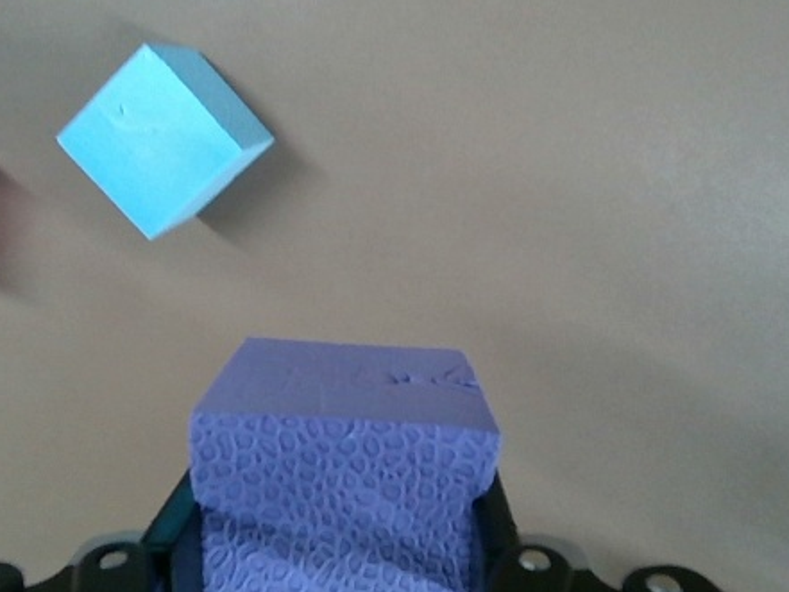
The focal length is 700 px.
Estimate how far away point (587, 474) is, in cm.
38.5
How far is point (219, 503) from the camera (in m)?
0.14
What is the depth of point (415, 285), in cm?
36.5
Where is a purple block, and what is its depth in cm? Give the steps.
Location: (346, 458)
Edge pixels: (206, 509), (471, 515)
Span in the image = √((471 - 206)² + (515 - 509)²) = 265 px
Physical span ≈ 5.3 cm
Depth = focal length · physical span / span in the image = 700 · 5.3 / 265 = 14.0 cm
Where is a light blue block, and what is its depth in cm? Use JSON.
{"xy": [167, 135], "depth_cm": 29.5}
